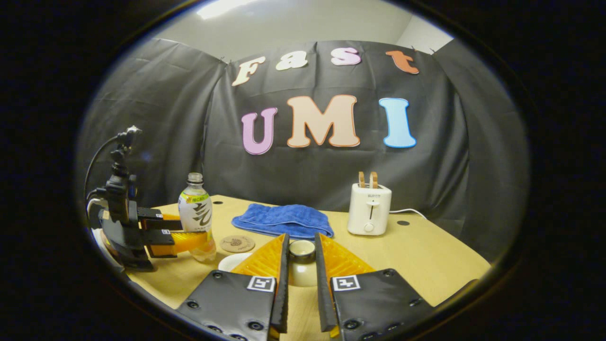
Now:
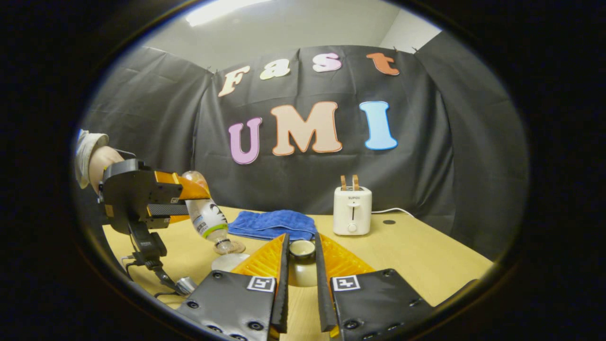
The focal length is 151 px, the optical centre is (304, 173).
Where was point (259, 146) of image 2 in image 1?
[273, 137]
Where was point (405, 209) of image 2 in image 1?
[418, 210]
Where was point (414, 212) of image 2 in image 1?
[427, 214]
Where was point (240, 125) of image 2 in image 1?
[254, 114]
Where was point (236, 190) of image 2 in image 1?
[246, 181]
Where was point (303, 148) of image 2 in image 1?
[319, 141]
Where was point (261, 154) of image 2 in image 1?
[275, 145]
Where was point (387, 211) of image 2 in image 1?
[401, 212]
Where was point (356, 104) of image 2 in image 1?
[375, 99]
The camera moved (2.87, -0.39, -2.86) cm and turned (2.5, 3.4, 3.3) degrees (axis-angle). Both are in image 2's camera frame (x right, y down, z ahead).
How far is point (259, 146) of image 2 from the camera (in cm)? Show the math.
Same point in image 1: (273, 137)
Lens distortion: too large to triangulate
Estimated depth ≈ 87.7 cm
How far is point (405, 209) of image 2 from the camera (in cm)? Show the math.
Same point in image 1: (418, 210)
Lens distortion: too large to triangulate
Estimated depth ≈ 60.8 cm
